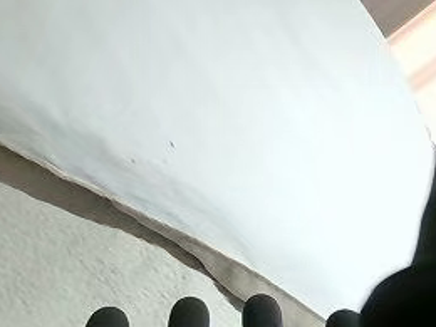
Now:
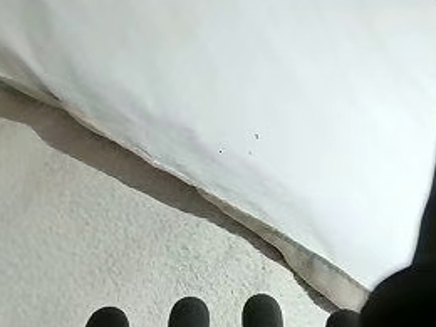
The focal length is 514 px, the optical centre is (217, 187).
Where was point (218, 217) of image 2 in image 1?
[134, 227]
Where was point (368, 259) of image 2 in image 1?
[293, 265]
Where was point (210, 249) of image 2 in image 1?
[127, 261]
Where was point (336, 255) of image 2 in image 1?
[255, 261]
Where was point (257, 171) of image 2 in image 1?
[172, 180]
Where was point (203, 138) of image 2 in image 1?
[115, 147]
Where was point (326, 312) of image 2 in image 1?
hidden
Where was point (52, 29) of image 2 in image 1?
out of view
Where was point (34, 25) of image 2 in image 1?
out of view
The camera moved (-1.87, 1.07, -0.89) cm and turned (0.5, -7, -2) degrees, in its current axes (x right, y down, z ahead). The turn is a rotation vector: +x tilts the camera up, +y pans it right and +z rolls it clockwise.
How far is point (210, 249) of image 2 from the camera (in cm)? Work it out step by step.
In image 1: (127, 261)
Lens distortion: small
Without the rotation = (127, 261) rotated by (-0.5, 7, 2) degrees = (188, 262)
Parallax in x = 188 − 210 = -22 px
Pixels from centre = 188 − 217 = -29 px
Depth = (focal length × move right − pixels from centre × move ahead) / parallax = (514 × (-1.87) − (-29) × (-0.89)) / (-22) = (-961.18 − 25.81) / (-22) = -986.99 / (-22) = 44.9 cm
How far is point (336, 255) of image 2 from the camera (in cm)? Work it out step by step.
In image 1: (255, 261)
Lens distortion: small
Without the rotation = (255, 261) rotated by (-0.5, 7, 2) degrees = (316, 269)
Parallax in x = 316 − 336 = -20 px
Pixels from centre = 316 − 217 = 99 px
Depth = (focal length × move right − pixels from centre × move ahead) / parallax = (514 × (-1.87) − 99 × (-0.89)) / (-20) = (-961.18 − (-88.11)) / (-20) = -873.07 / (-20) = 43.7 cm
